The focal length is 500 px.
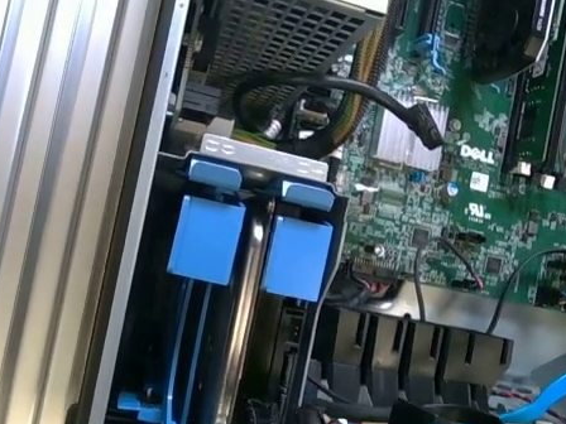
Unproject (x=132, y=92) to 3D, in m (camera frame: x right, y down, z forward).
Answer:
(-0.096, -0.076, 0.315)

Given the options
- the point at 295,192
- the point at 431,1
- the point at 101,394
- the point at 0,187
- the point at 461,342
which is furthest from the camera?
the point at 431,1

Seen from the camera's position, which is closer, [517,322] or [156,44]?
[156,44]

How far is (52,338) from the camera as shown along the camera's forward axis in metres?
0.29

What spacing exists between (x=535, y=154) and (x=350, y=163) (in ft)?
0.39

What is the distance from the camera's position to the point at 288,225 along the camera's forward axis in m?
0.17

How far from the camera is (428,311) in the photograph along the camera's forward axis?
0.35m

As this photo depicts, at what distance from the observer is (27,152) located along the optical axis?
29.5 cm

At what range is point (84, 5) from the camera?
0.31m

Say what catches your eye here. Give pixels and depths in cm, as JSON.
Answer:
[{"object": "motherboard", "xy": [474, 182], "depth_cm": 34.8}, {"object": "disk", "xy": [296, 261], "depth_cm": 17.1}]

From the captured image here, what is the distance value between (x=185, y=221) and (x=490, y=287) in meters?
0.26

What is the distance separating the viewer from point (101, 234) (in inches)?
12.02

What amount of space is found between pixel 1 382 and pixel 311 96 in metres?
0.26

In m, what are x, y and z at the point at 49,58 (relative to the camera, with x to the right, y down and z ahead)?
(-0.144, -0.095, 0.301)

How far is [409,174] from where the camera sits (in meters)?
0.34

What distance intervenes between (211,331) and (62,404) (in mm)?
178

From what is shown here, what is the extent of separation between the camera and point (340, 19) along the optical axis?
178 millimetres

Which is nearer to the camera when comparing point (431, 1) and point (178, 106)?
point (178, 106)
